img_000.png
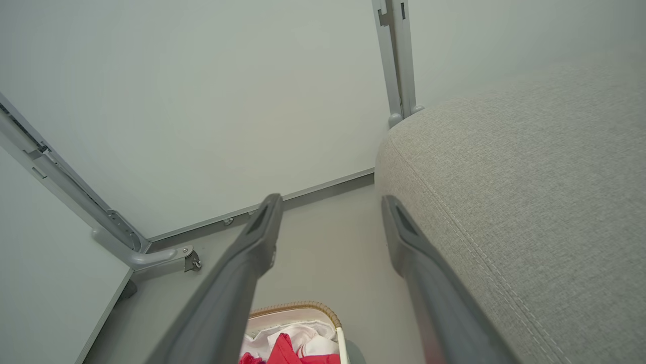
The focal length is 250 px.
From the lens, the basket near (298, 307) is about 449 mm away.
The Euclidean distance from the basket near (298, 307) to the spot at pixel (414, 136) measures 360 mm.
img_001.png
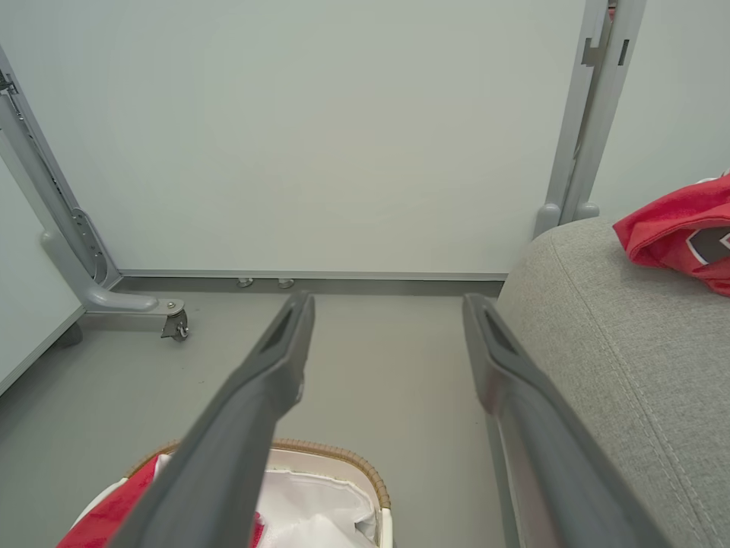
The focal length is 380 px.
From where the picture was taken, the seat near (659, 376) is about 235 mm away.
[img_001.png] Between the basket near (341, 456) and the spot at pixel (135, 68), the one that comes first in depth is the basket near (341, 456).
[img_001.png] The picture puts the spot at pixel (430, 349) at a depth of 732 mm.
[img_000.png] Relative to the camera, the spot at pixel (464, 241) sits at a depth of 245 mm.
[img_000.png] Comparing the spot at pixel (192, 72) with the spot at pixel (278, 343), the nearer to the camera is the spot at pixel (278, 343).
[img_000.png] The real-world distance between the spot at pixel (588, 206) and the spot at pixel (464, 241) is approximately 100 mm.
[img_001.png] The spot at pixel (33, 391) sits 717 mm from the camera.
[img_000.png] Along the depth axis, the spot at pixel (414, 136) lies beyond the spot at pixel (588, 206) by 201 mm.
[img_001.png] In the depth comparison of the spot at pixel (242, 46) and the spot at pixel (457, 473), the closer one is the spot at pixel (457, 473).
